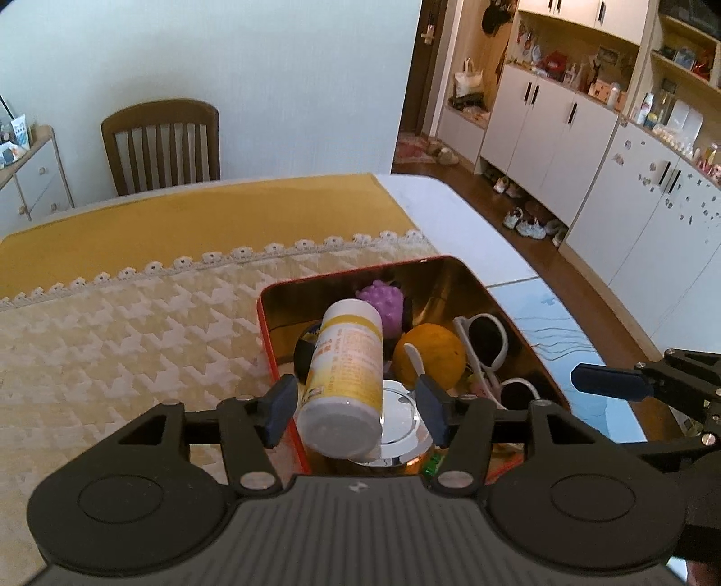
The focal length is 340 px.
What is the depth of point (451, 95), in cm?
246.5
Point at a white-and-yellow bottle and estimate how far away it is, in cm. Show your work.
Position in the image: (344, 376)
Endpoints: (307, 375), (383, 382)
Size in pixels = √((383 - 307)² + (382 - 375)²) = 76 px
True size ≈ 4.1 cm
Depth = focal length · true size / size in pixels = 340 · 4.1 / 76 = 18.3 cm
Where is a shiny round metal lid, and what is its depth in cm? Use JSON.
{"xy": [397, 424], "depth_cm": 19.5}
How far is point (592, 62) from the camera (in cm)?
136.4
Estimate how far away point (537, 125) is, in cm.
171.7
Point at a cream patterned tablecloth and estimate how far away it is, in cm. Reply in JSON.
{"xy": [112, 342], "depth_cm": 25.1}
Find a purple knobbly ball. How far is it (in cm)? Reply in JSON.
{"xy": [383, 299], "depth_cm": 25.9}
